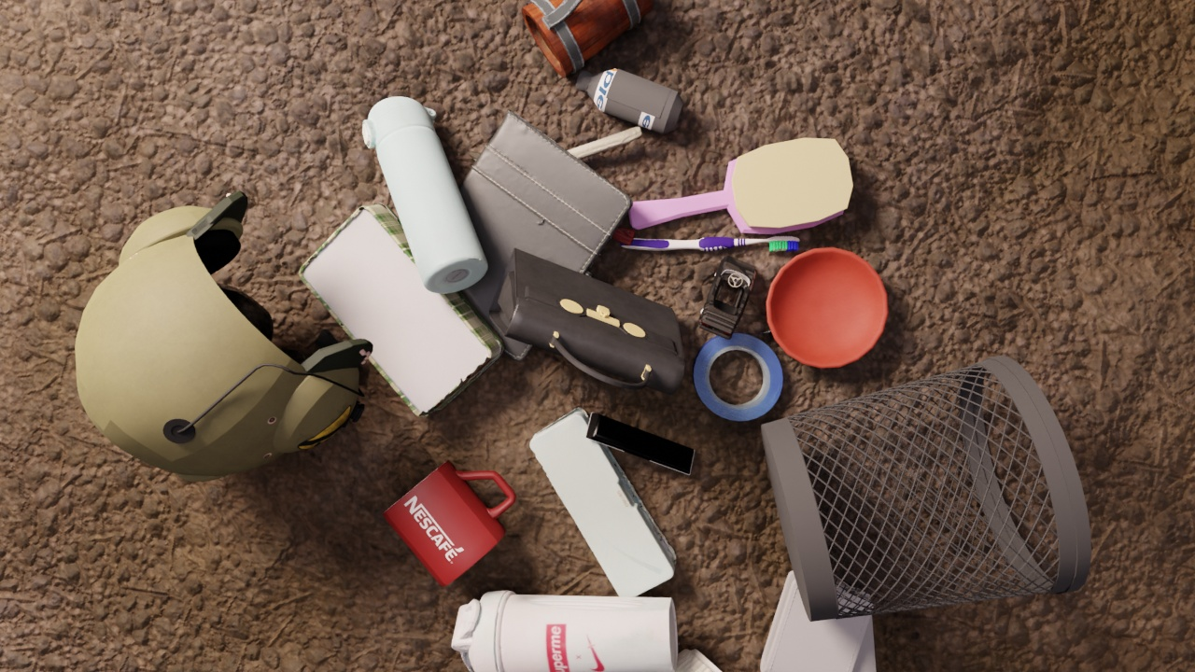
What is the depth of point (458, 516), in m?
0.84
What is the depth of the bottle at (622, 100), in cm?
87.8
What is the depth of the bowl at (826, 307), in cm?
88.2
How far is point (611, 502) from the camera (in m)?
0.86
